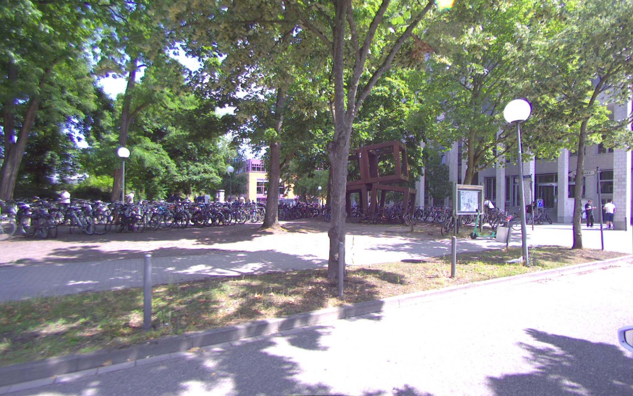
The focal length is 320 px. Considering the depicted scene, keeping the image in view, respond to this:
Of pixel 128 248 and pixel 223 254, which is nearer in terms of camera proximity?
pixel 223 254

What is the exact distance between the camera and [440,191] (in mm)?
36555

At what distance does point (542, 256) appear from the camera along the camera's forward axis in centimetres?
858

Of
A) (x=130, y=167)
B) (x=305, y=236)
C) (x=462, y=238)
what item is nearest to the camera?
(x=305, y=236)

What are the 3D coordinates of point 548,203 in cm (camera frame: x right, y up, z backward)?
(2413, -34, -3410)

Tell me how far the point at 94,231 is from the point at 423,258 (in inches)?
432

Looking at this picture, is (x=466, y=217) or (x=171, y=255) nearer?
(x=171, y=255)

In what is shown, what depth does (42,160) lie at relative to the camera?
27521mm

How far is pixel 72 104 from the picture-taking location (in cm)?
1965

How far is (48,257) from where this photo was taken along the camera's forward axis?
705 centimetres

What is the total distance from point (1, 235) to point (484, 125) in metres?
17.4

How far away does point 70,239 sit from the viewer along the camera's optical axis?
30.1 ft

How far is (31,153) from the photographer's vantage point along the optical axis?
27449mm

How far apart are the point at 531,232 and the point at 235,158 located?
45177 millimetres

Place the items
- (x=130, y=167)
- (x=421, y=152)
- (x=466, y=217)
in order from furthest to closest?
(x=130, y=167) → (x=421, y=152) → (x=466, y=217)

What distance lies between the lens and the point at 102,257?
7.19m

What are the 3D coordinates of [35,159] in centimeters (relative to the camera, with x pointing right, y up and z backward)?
(-2396, 331, -2742)

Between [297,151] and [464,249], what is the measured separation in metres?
7.85

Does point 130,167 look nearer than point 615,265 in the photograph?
No

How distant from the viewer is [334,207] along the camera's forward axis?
19.1 feet

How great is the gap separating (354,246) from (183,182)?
34.6m

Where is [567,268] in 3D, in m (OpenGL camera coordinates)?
(5.99, -1.57, -7.82)

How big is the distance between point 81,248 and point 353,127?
384 inches
